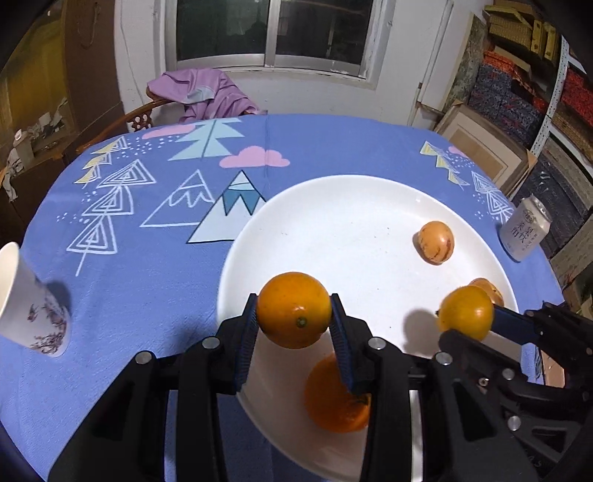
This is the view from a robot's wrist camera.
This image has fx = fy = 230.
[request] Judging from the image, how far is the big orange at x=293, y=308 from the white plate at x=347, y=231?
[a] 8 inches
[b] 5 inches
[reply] b
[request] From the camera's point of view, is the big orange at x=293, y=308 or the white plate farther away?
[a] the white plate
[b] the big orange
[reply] a
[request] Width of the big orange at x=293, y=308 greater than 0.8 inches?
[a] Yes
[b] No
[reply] a
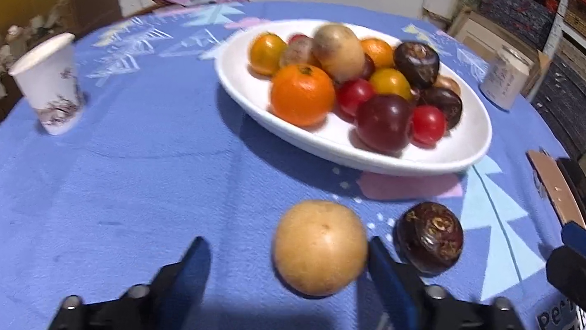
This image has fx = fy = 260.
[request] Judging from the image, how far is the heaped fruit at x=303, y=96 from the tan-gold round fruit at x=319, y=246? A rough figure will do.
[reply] 4 inches
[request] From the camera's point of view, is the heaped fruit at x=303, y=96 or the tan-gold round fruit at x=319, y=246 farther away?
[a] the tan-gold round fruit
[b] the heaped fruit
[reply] b
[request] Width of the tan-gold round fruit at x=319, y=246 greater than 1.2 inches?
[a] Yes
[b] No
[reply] a
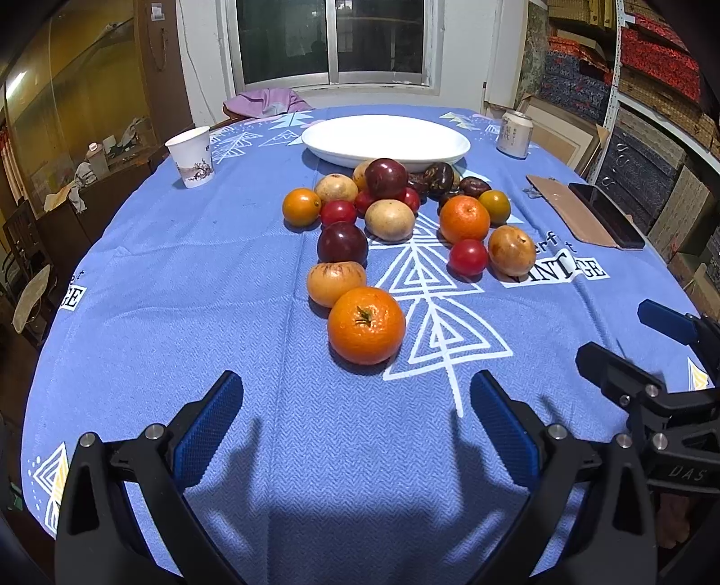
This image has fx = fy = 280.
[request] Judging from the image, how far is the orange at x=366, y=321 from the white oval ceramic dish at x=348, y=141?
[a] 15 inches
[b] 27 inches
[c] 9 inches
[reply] a
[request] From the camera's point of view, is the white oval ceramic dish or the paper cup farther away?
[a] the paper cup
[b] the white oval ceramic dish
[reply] b
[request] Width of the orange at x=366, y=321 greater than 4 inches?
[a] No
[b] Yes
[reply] a
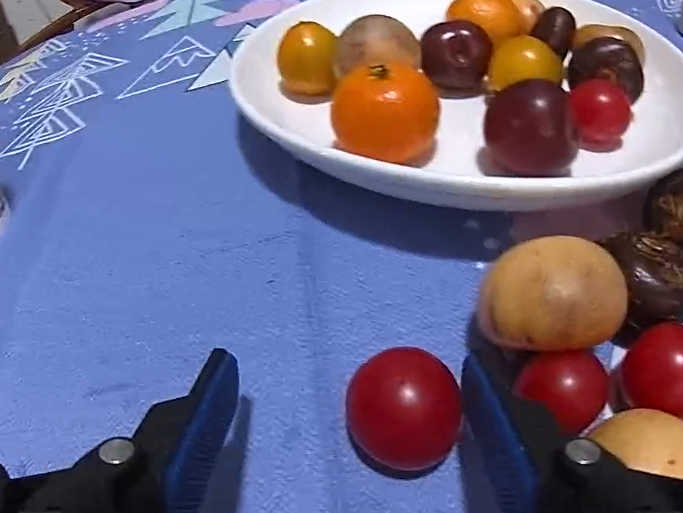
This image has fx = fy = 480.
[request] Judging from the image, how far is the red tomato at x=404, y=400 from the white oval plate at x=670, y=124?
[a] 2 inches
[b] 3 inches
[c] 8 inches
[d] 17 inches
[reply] c
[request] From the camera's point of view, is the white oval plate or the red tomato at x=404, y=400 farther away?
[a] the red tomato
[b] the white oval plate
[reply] b
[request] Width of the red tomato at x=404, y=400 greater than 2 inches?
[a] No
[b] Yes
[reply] a
